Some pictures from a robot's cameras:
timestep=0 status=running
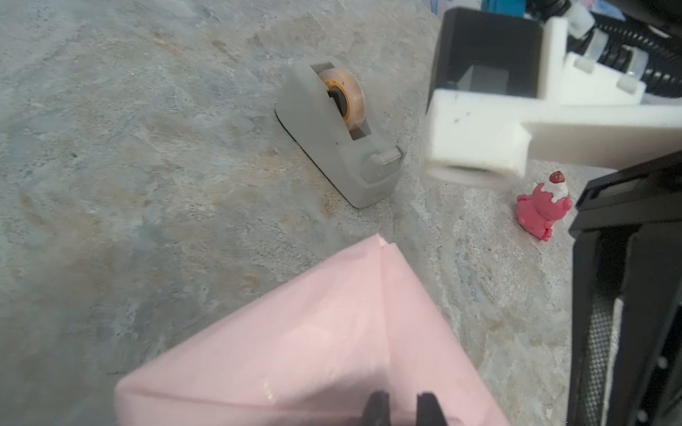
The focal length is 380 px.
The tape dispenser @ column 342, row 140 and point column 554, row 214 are 212 mm apart.
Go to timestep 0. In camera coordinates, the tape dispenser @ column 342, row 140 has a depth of 298 mm.
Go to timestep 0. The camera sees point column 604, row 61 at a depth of 103 mm.
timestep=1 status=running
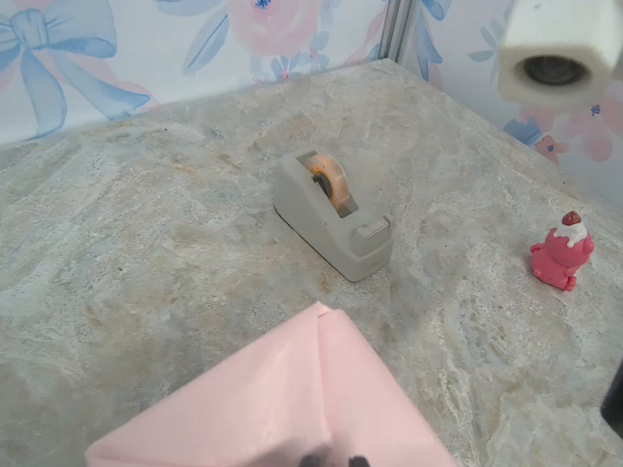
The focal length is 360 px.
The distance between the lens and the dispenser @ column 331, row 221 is 300 mm.
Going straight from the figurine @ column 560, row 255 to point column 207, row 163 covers 342 mm.
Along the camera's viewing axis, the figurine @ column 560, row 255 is 300 mm out.
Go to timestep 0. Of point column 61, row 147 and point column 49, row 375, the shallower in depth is point column 49, row 375.
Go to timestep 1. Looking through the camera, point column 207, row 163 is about 387 mm away.
